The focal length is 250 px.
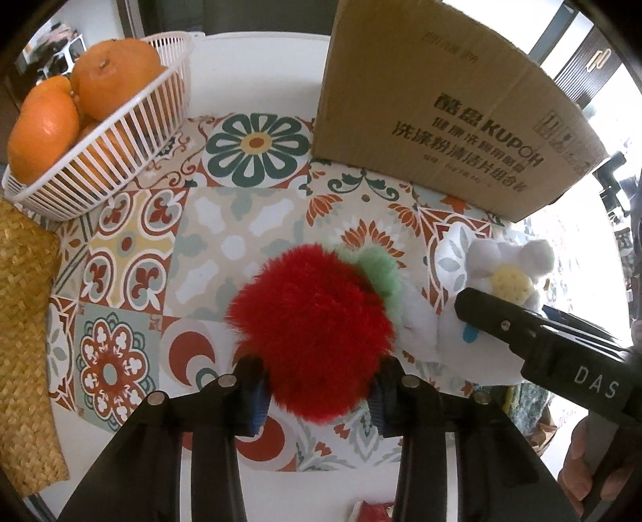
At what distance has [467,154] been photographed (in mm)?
143

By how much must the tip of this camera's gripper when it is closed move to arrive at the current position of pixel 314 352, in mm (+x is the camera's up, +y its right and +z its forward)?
(9, -1, -52)

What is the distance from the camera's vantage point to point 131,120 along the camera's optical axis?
0.114 m

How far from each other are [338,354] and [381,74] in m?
0.143

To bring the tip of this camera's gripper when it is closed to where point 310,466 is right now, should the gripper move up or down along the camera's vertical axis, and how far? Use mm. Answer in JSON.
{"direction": "down", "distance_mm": 92}

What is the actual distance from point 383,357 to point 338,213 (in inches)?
4.64

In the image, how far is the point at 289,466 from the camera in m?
0.124

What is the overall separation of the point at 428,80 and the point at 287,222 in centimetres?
13.3

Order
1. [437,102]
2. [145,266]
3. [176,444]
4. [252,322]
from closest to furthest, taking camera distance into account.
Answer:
1. [176,444]
2. [252,322]
3. [437,102]
4. [145,266]

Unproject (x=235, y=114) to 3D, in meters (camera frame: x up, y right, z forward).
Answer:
(0.156, -0.081, 0.197)

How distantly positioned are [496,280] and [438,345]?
0.052 m

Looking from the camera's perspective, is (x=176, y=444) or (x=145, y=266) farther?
(x=145, y=266)

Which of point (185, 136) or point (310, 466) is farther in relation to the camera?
point (185, 136)

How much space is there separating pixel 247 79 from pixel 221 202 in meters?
0.188

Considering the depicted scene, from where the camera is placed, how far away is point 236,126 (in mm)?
193

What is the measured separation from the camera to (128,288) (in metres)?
0.141

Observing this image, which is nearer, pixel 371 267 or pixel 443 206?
pixel 371 267

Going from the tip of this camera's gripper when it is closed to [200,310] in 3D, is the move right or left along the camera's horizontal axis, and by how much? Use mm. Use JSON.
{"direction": "left", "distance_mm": 76}

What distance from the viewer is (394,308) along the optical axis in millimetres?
98

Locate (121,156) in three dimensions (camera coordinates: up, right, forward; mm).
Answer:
(92, -156, 132)

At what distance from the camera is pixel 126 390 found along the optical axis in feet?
0.394

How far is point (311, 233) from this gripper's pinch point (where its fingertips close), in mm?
75

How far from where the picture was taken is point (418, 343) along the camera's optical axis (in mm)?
136

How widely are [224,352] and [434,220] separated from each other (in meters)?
0.190

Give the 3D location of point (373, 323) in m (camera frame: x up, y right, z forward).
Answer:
(-0.018, 0.020, 0.086)

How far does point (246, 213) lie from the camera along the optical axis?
0.553 ft

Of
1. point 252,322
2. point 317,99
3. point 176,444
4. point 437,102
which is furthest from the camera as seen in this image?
point 317,99
